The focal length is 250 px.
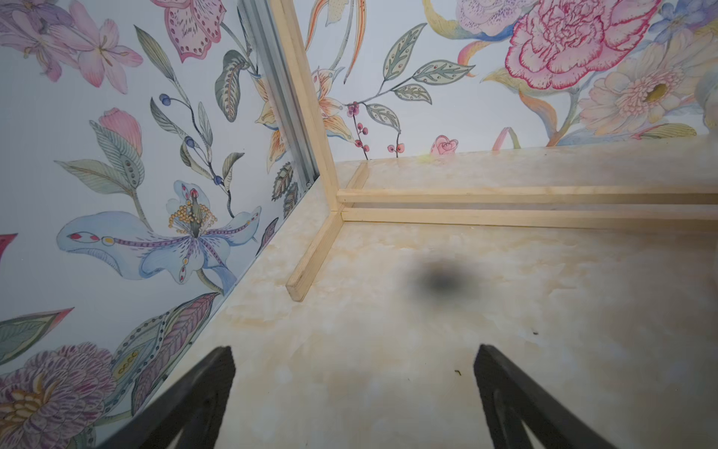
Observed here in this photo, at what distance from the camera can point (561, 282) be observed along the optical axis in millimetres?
226

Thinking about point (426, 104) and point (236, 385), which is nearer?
point (236, 385)

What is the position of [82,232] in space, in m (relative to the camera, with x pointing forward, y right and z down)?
(0.231, -0.252, 0.012)

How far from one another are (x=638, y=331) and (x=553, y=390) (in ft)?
0.274

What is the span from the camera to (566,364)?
0.178m

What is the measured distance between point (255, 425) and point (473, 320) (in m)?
0.187

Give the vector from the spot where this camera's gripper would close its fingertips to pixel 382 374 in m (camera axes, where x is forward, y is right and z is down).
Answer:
(0.099, 0.021, 0.062)

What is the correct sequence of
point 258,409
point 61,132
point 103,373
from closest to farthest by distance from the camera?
point 258,409, point 61,132, point 103,373

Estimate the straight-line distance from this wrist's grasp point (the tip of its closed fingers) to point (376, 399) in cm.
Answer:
11.4

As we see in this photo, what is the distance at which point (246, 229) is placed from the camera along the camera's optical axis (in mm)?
407

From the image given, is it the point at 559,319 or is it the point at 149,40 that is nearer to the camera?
the point at 559,319

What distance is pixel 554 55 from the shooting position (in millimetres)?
353

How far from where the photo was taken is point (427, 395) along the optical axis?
17.8 cm

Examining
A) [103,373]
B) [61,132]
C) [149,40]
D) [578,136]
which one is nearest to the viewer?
[61,132]

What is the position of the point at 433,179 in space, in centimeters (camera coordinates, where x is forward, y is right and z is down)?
(40.6, 12.5, -5.9)

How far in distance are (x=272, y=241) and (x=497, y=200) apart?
0.956ft

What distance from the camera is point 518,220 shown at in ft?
0.925

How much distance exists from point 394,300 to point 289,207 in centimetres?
33.4

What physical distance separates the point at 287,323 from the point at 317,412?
84 mm

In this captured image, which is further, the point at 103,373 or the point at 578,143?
the point at 578,143

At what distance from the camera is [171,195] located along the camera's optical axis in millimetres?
303

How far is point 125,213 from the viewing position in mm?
262

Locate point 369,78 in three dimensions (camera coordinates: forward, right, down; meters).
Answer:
(0.434, 0.024, -0.228)

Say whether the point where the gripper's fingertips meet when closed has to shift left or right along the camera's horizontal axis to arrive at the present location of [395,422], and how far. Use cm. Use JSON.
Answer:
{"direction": "right", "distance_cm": 2.7}

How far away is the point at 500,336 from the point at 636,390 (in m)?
0.077

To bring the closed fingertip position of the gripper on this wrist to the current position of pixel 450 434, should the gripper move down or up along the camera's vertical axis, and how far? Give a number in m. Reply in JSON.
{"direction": "down", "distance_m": 0.078}

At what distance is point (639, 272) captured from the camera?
0.219 m
